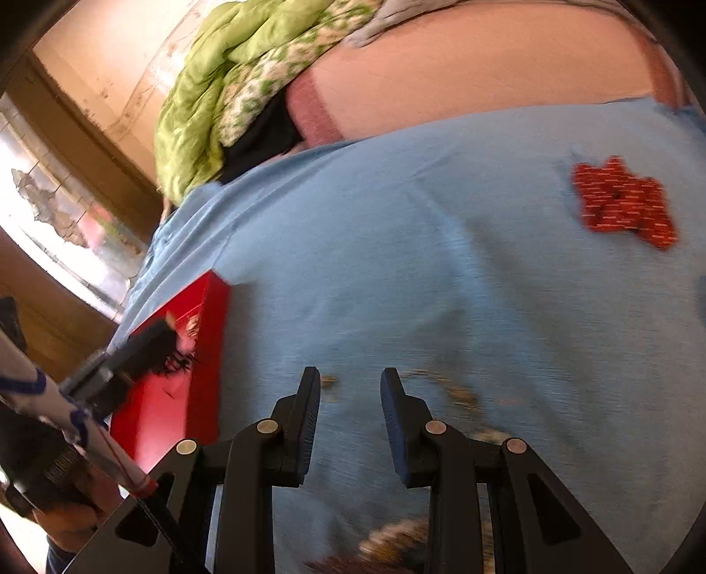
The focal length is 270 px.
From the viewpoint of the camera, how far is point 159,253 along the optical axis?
59.2cm

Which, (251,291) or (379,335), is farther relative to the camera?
(251,291)

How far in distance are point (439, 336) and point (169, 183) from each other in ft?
2.449

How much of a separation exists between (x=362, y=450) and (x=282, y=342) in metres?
0.115

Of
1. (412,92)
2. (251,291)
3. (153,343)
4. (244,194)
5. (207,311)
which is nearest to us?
(153,343)

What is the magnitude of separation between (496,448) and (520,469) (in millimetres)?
14

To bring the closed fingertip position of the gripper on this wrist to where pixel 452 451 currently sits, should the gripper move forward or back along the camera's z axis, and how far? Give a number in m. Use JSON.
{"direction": "back", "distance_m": 0.065}

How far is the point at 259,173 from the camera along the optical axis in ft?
1.502

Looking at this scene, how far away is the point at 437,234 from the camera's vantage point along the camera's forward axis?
0.667 ft

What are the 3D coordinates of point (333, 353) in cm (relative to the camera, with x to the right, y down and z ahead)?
(-1.1, 3.5, 19.2)

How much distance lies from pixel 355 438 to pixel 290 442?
0.089 metres

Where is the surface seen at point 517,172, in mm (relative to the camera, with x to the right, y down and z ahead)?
(157, -122, 194)

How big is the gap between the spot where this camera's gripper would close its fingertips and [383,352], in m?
0.050

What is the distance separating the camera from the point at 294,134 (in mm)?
499

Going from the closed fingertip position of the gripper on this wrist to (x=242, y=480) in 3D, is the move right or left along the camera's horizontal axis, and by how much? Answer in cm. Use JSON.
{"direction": "left", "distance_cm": 2.8}

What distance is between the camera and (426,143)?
293 mm

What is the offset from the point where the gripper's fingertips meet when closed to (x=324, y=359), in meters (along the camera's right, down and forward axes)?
(-0.018, 0.003, 0.064)

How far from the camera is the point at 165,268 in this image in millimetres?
470

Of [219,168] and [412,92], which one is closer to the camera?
[412,92]

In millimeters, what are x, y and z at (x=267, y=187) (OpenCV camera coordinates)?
(-146, -212, 443)

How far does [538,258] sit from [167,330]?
0.767 feet

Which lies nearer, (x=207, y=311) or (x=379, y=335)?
(x=379, y=335)

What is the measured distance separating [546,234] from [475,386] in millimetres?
122

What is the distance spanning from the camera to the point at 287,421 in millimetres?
83

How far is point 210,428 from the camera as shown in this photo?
0.195 meters

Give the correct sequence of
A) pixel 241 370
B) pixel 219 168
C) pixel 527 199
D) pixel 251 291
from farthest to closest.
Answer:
pixel 219 168, pixel 251 291, pixel 241 370, pixel 527 199

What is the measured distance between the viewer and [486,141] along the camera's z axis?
241 mm
